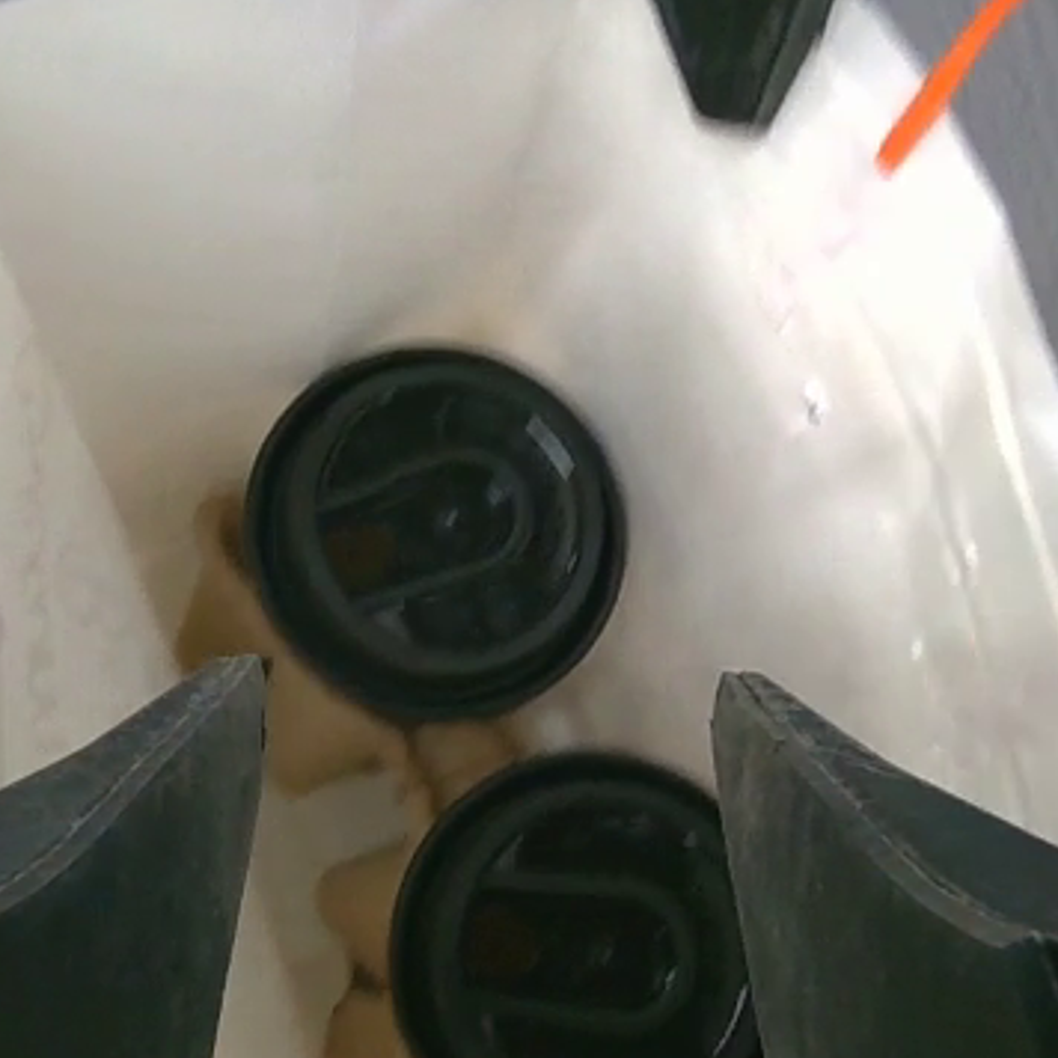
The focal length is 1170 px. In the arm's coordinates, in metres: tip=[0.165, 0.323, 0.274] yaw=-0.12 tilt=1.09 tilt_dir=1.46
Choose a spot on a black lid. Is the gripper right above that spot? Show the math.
Black lid: at (569, 949)
Going straight down, the gripper lands at: (498, 763)
Error right in the image ≈ 0.017 m
Error up in the image ≈ -0.042 m
Image right, in the arm's axes = (cos(yaw), sin(yaw)) = (cos(-0.12), sin(-0.12)) = (0.993, -0.120)
Image up, in the arm's axes = (-sin(yaw), cos(yaw)) = (0.120, 0.993)
Move = error right × image right + error up × image up = 0.017 × (0.993, -0.120) + (-0.042) × (0.120, 0.993) = (0.012, -0.044) m
New position = tip + move = (0.165, 0.323) + (0.012, -0.044) = (0.177, 0.279) m
Distance to move = √(0.012² + (-0.044)²) = 0.046 m
Lined up (within 0.02 m)? 0.046 ≥ 0.02, so no
